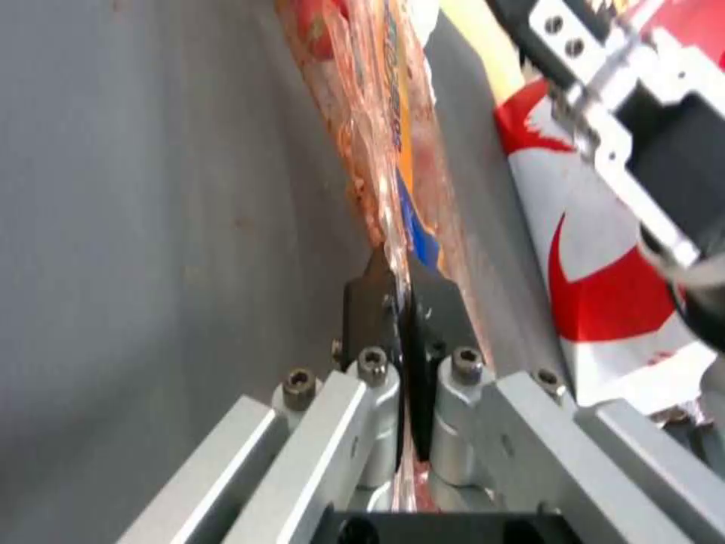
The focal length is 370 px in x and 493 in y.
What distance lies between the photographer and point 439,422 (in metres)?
0.095

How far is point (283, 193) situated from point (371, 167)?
0.183 feet

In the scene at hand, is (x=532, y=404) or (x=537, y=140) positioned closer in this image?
(x=532, y=404)

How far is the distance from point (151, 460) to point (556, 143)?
41.0cm

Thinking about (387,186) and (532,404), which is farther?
(387,186)

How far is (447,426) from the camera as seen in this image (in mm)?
94

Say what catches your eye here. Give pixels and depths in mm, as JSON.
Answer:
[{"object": "takeout bag", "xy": [596, 258], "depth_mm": 339}]

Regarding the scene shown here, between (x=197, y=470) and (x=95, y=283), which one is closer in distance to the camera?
(x=197, y=470)

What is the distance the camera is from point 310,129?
0.656 feet

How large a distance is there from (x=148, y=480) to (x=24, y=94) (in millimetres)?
95

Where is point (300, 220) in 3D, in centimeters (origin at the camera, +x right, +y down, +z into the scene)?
(-2.9, -1.8, 17.3)

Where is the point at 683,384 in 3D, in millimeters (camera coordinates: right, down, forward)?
(278, 74, 314)

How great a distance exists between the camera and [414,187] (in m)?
0.150

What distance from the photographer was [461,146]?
351 millimetres

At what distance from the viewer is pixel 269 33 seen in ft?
0.662

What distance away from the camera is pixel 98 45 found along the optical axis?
0.130 meters

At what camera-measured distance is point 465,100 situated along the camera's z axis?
0.412 m

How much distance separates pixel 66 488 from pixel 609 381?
0.387m
